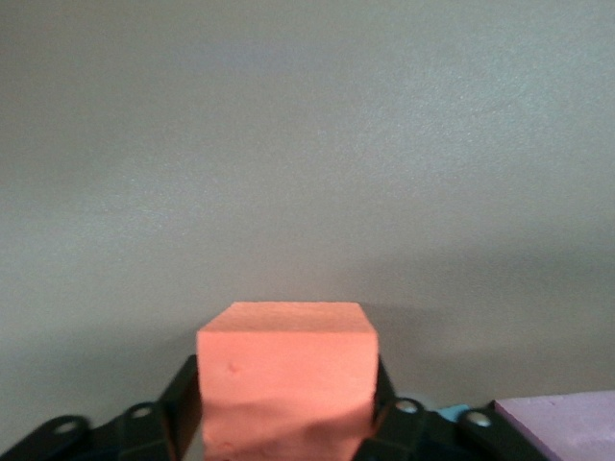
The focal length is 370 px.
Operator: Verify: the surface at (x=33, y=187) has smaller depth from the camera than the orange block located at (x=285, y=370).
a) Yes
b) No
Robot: b
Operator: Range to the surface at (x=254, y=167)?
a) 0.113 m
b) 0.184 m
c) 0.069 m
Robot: b
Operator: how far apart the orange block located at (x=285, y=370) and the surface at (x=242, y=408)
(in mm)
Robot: 21 mm
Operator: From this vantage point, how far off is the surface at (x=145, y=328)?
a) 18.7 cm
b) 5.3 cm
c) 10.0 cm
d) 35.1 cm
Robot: a
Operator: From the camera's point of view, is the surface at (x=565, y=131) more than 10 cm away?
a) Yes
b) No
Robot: a
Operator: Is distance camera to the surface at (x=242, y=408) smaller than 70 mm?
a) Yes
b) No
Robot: b
